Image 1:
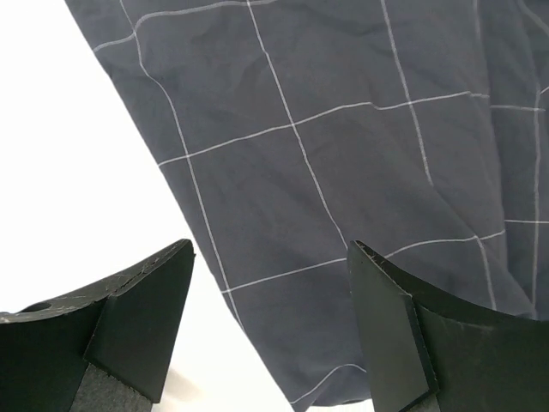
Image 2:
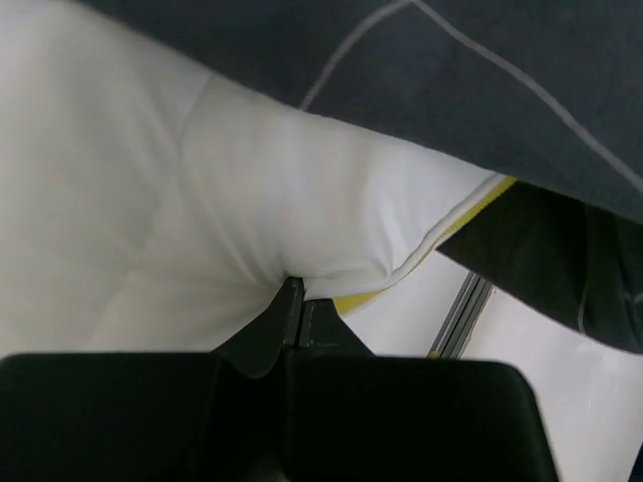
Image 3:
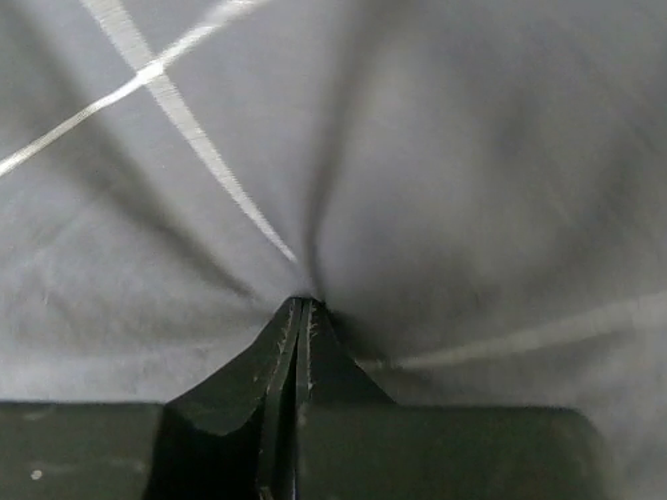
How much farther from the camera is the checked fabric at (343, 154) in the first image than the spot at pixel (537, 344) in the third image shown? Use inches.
4.1
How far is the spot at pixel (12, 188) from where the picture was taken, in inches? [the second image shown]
8.8
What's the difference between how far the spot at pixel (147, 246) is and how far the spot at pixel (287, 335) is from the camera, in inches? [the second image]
6.5
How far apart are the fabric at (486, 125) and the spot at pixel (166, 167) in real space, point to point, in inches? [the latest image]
3.3
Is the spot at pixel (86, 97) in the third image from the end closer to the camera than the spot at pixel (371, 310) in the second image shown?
Yes
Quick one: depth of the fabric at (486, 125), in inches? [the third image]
4.8
